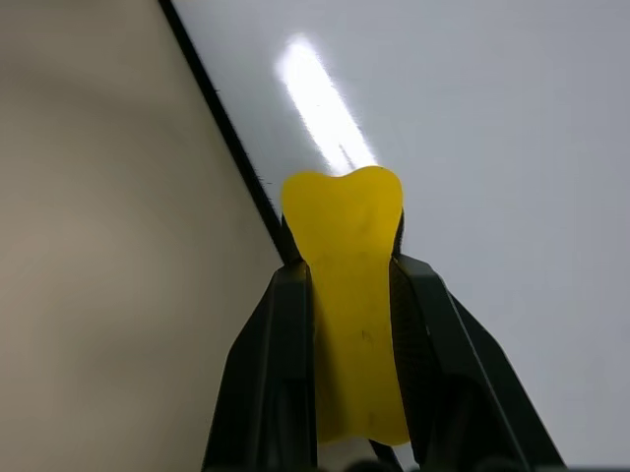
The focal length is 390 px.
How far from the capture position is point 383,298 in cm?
9.1

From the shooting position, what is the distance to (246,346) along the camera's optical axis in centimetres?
6.8

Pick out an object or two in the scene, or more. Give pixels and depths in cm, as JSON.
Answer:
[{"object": "eraser", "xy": [345, 256], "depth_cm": 9.5}]

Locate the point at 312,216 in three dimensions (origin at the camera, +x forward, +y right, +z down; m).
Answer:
(0.097, 0.001, -0.005)

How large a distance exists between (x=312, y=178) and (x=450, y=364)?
5.6cm

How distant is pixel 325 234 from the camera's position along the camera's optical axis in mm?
97

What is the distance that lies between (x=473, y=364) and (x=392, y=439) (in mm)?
30

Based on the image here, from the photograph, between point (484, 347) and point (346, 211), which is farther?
point (346, 211)

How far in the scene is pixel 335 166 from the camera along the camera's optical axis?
12.6 cm

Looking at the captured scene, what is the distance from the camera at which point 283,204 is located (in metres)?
0.098

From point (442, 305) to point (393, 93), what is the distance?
3.48 inches

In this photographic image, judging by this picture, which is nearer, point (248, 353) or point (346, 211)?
point (248, 353)

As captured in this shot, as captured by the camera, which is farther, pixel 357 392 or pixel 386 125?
pixel 386 125

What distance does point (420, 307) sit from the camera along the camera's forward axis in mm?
71

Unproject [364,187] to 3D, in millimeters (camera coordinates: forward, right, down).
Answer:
(100, 14, -12)

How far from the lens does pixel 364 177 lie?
101 mm

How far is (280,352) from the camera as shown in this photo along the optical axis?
6.5cm
